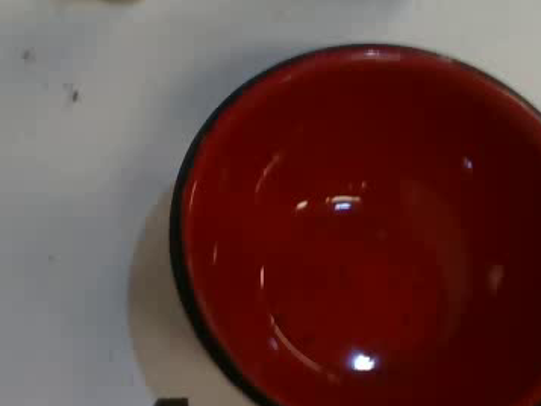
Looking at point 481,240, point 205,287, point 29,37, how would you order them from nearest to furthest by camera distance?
1. point 205,287
2. point 481,240
3. point 29,37

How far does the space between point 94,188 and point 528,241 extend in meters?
0.18

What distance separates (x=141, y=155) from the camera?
0.40 meters

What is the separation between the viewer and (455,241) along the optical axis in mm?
386

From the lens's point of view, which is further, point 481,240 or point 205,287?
point 481,240

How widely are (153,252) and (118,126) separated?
0.06 m

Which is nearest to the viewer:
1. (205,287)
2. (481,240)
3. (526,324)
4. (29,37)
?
(205,287)

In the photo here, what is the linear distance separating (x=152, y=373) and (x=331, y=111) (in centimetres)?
12.7

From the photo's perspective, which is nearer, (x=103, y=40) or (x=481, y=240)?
(x=481, y=240)

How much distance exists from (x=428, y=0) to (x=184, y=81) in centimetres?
12.5

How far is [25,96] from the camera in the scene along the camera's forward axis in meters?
0.40

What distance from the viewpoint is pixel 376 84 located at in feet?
1.20

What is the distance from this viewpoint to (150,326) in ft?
1.20

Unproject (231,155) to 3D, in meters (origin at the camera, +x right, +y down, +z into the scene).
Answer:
(-0.015, -0.018, 0.349)

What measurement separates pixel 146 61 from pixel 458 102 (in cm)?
14.1

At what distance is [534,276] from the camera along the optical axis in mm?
357

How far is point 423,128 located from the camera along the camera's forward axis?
37.5cm

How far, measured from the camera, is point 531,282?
357 mm

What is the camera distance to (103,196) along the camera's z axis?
0.39 m

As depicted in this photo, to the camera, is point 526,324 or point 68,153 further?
point 68,153

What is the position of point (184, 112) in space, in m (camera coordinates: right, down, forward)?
(-0.038, -0.040, 0.408)

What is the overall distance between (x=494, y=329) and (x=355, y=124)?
98mm

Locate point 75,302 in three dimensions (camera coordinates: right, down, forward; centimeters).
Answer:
(-7.9, 4.0, 36.5)
